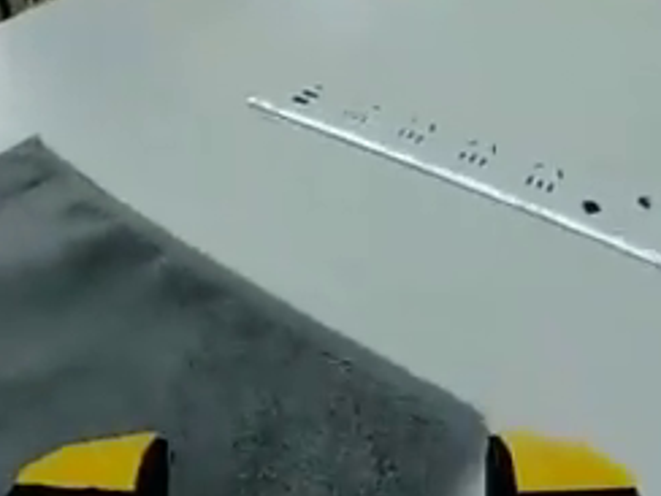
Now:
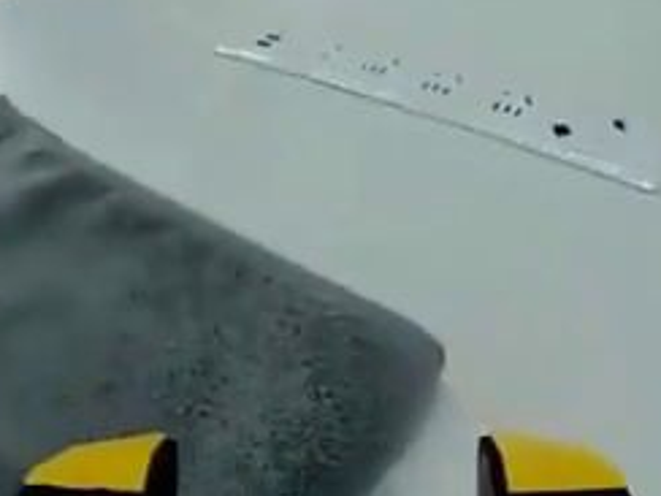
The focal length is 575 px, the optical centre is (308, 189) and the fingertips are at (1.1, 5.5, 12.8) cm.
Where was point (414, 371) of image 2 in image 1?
[460, 449]
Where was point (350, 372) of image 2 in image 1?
[402, 449]
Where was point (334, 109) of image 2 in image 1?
[373, 174]
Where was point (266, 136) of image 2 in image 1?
[310, 202]
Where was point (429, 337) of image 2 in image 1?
[475, 415]
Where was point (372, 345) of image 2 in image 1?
[423, 421]
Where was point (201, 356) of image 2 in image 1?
[262, 426]
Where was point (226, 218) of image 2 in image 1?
[279, 288]
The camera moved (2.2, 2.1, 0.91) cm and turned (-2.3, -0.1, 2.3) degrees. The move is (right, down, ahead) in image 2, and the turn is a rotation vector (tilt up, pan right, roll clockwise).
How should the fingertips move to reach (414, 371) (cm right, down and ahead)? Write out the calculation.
In image 1: (460, 449)
Lens distortion: too large to triangulate
Estimated depth ≈ 17.3 cm
Right of the camera ≈ 3.3 cm
Down from the camera ≈ 5.8 cm
From the fingertips = (right, down, depth) − fingertips = (3.3, 5.8, 17.3) − (1.1, 5.5, 12.8) = (2.2, 0.3, 4.5) cm
If I closed now, would that point be between the fingertips? no
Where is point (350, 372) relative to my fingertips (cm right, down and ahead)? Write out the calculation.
In image 1: (402, 449)
Lens distortion: too large to triangulate
Estimated depth ≈ 17.3 cm
Right of the camera ≈ 1.3 cm
Down from the camera ≈ 5.8 cm
From the fingertips = (right, down, depth) − fingertips = (1.3, 5.8, 17.3) − (1.1, 5.5, 12.8) = (0.2, 0.3, 4.5) cm
If I closed now, would that point be between the fingertips? no
